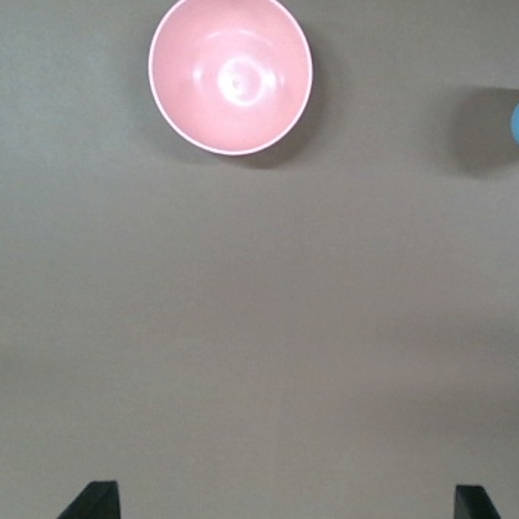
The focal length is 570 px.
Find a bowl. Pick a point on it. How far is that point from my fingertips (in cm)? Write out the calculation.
Where the fingertips would meet: pixel (292, 497), depth ≈ 16.4 cm
Bowl: pixel (230, 52), depth ≈ 50.3 cm
Ahead = object depth − fingertip depth = 50.3 − 16.4 = 33.9 cm
Right of the fingertips ≈ -7.8 cm
Down from the fingertips ≈ -27.1 cm
Straight-line distance = √(ahead² + right² + down²) = √(33.9² + (-7.8)² + (-27.1)²) = 44.1 cm
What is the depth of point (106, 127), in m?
0.53
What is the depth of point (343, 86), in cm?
52.6
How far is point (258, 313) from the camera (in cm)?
56.3
